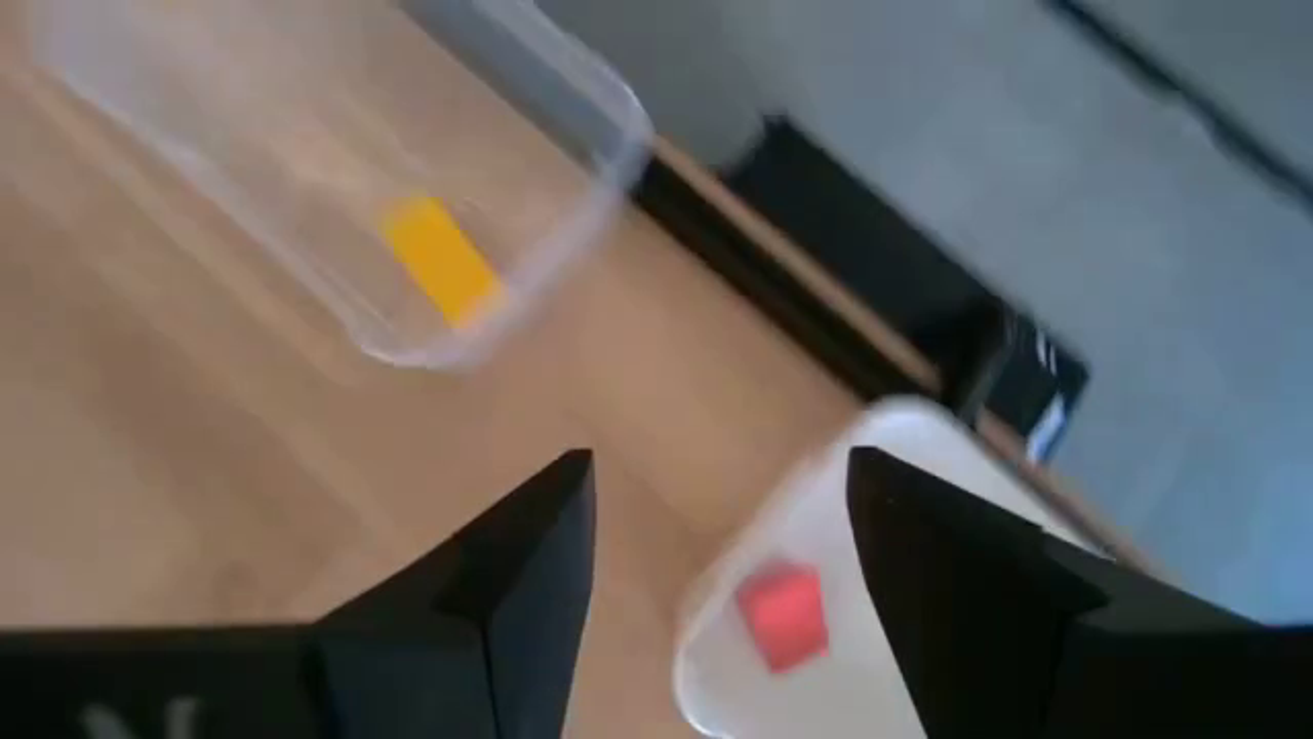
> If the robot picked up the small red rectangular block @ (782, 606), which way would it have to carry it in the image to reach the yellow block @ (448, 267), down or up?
Up
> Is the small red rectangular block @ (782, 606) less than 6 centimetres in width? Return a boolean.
True
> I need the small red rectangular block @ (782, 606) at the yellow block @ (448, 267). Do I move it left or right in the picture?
Left
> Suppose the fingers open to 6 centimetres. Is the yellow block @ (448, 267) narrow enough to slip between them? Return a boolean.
True
